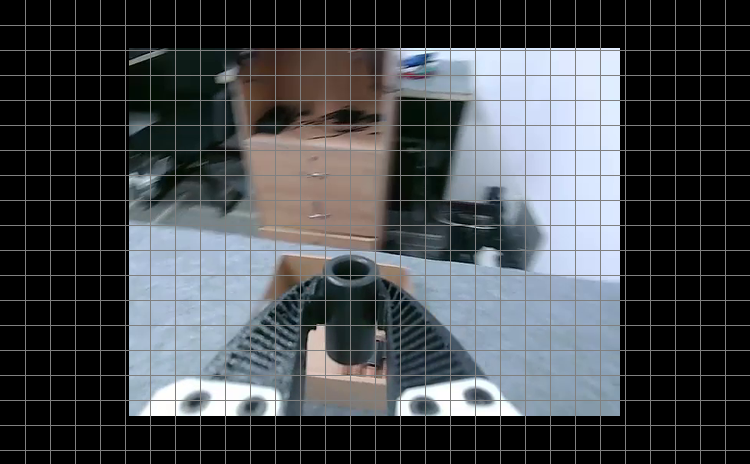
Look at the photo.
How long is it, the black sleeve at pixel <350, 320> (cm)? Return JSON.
{"result_cm": 4.3}
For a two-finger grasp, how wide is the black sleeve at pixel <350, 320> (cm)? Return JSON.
{"result_cm": 1.8}
